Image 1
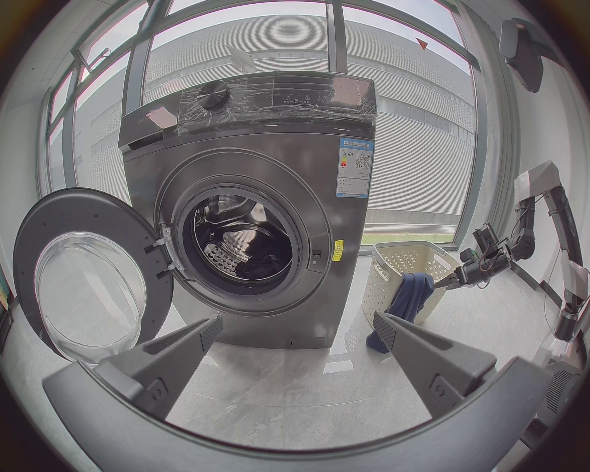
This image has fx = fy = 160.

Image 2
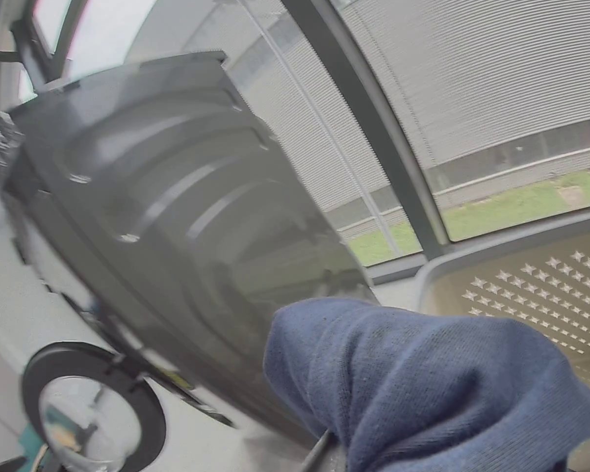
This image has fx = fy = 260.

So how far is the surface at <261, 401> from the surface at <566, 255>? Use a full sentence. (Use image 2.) Taking depth into account, the surface at <261, 401> and the surface at <566, 255> are 47 cm apart.
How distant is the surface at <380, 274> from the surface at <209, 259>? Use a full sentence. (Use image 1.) The surface at <209, 259> and the surface at <380, 274> sit about 61 cm from each other.
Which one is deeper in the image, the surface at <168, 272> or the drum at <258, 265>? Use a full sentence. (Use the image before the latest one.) Of the drum at <258, 265> and the surface at <168, 272>, the one with the larger depth is the drum at <258, 265>.
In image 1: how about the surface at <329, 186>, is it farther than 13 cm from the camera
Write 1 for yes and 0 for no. 1
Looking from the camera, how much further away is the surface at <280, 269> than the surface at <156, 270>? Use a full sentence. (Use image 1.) The surface at <280, 269> sits deeper in the scene than the surface at <156, 270>, by 16 cm.
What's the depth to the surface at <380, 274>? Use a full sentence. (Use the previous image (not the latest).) From where the picture was taken, the surface at <380, 274> is about 56 cm away.
